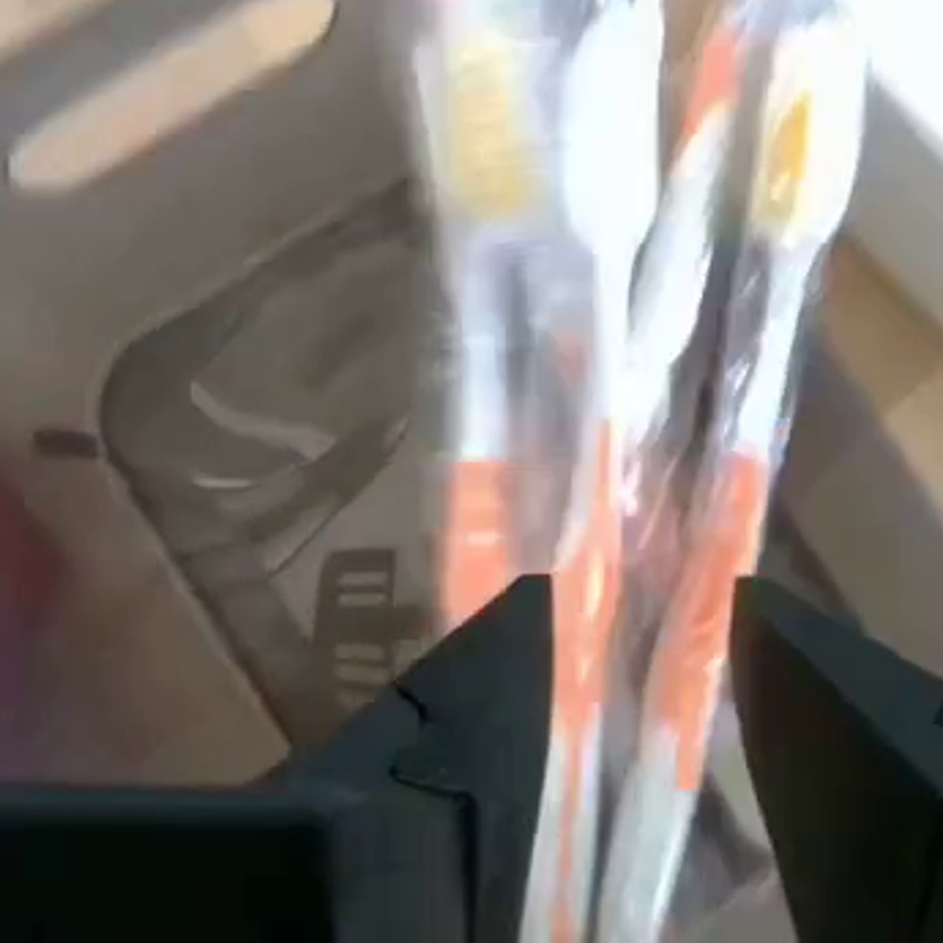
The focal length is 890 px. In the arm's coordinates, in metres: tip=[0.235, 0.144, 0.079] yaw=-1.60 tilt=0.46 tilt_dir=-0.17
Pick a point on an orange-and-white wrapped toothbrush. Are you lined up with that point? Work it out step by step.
Orange-and-white wrapped toothbrush: pixel (619, 315)
Where the gripper would land: (614, 603)
Gap right in the picture ≈ -0.001 m
Gap up in the picture ≈ 0.040 m
Picture right, in the arm's axes = (cos(yaw), sin(yaw)) = (cos(-1.60), sin(-1.60)) = (-0.029, -1.000)
Picture up, in the arm's axes = (-sin(yaw), cos(yaw)) = (1.000, -0.029)
Move = gap right × picture right + gap up × picture up = -0.001 × (-0.029, -1.000) + 0.040 × (1.000, -0.029) = (0.040, 0.000) m
Target = tip + move = (0.235, 0.144) + (0.040, 0.000) = (0.275, 0.144) m
Length of the move = √(0.040² + 0.000²) = 0.040 m
Lined up (within 0.02 m)? 0.040 ≥ 0.02, so no
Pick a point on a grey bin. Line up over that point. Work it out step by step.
Grey bin: pixel (86, 397)
Where the gripper would land: (614, 603)
Gap right in the picture ≈ -0.107 m
Gap up in the picture ≈ 0.042 m
Picture right, in the arm's axes = (cos(yaw), sin(yaw)) = (cos(-1.60), sin(-1.60)) = (-0.029, -1.000)
Picture up, in the arm's axes = (-sin(yaw), cos(yaw)) = (1.000, -0.029)
Move = gap right × picture right + gap up × picture up = -0.107 × (-0.029, -1.000) + 0.042 × (1.000, -0.029) = (0.045, 0.106) m
Target = tip + move = (0.235, 0.144) + (0.045, 0.106) = (0.280, 0.250) m
Length of the move = √(0.045² + 0.106²) = 0.115 m
Already lined up (within 0.02 m)? 0.115 ≥ 0.02, so no
